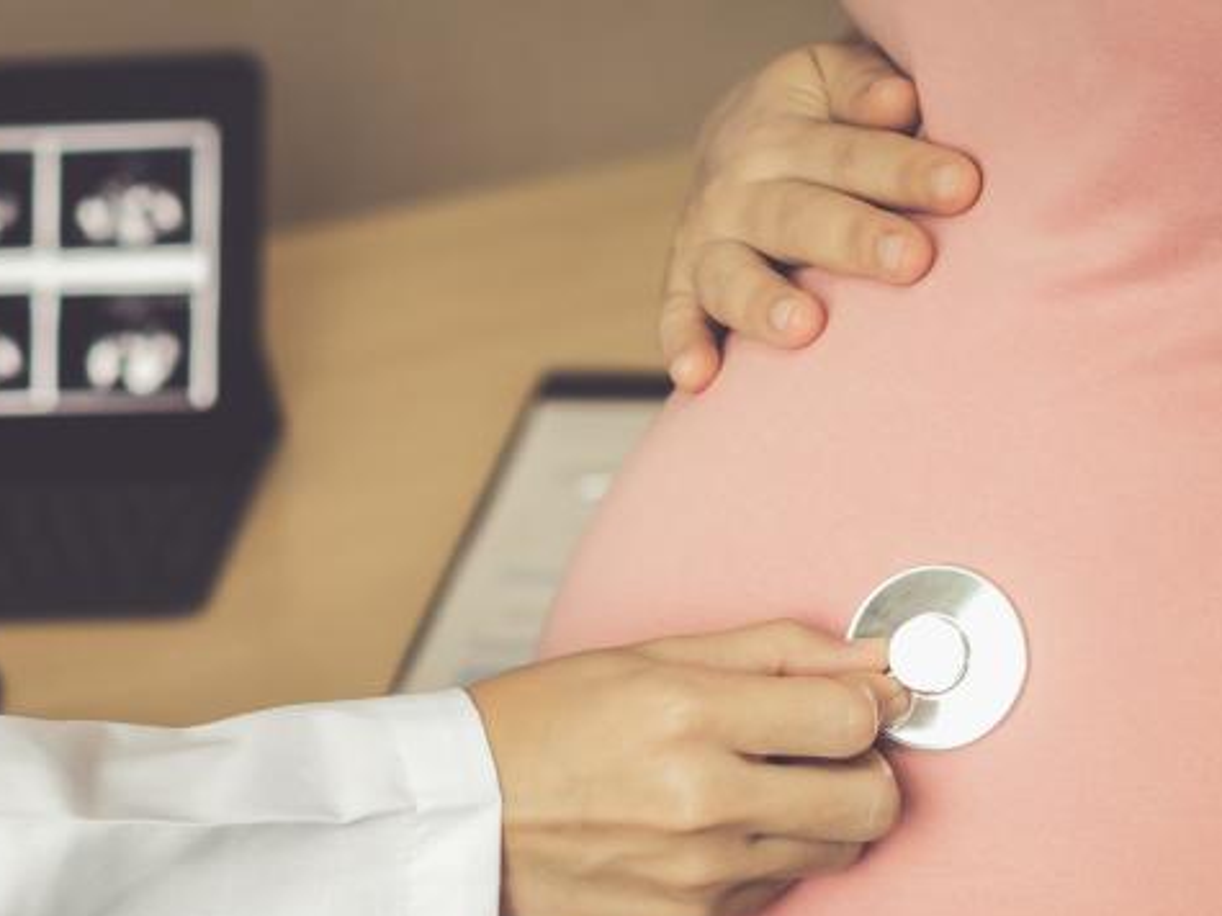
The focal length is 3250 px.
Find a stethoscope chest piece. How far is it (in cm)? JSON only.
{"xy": [948, 652], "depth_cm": 85.0}
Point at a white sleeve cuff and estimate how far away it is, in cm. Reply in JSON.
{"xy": [446, 896], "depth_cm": 87.0}
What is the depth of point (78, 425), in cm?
139.9
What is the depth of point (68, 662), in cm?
128.6
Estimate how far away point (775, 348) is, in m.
0.928
